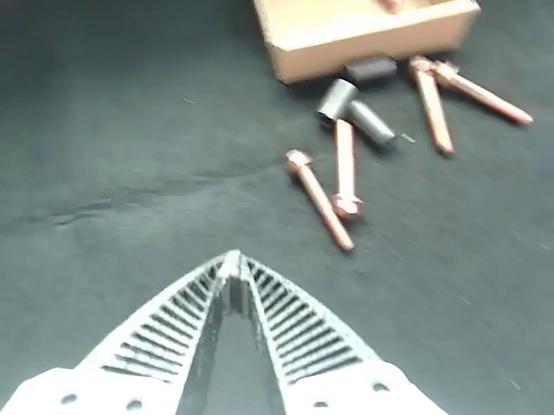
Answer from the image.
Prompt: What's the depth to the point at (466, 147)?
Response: about 0.292 meters

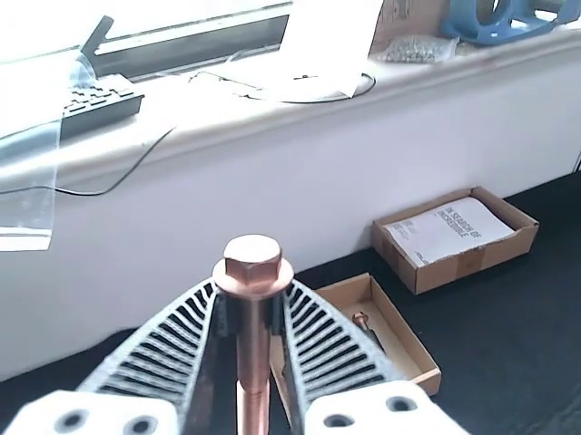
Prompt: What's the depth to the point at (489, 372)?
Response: about 0.503 meters

